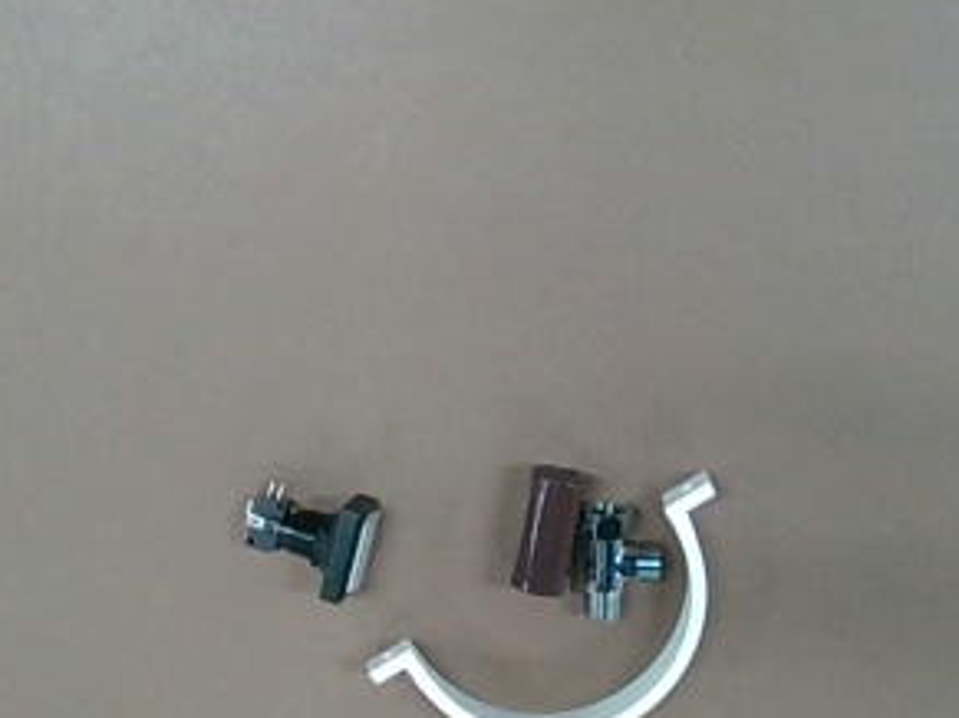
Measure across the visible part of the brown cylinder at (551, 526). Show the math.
Real size ≈ 6.4 cm
Edges: (538, 595), (563, 469)
Apparent size = √((563 - 538)² + (595 - 469)²) = 128 px
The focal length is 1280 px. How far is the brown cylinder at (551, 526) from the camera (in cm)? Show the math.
Distance = focal length × real size / apparent size = 1280 × 6.4 / 128 = 64.0 cm
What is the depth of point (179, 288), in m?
0.65
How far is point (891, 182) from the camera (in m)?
0.61
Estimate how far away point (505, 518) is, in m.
0.66
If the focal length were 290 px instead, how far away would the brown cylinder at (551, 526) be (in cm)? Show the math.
Distance = focal length × real size / apparent size = 290 × 6.4 / 128 = 14.5 cm
